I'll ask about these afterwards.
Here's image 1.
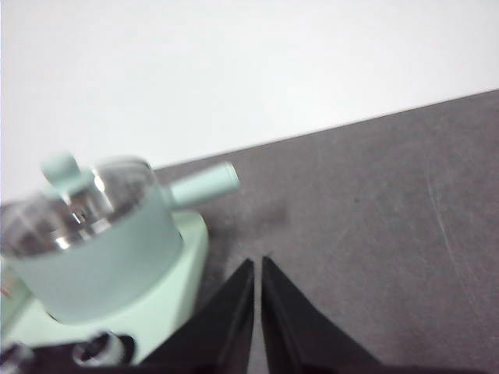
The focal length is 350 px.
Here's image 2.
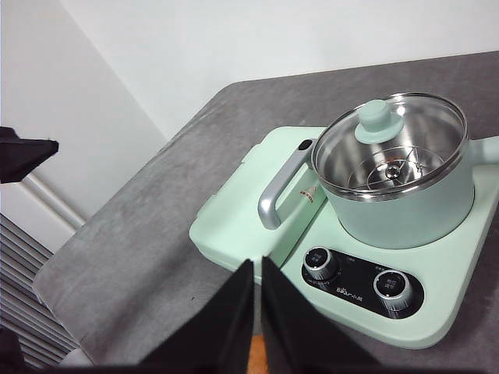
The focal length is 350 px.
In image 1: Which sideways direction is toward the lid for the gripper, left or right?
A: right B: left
B
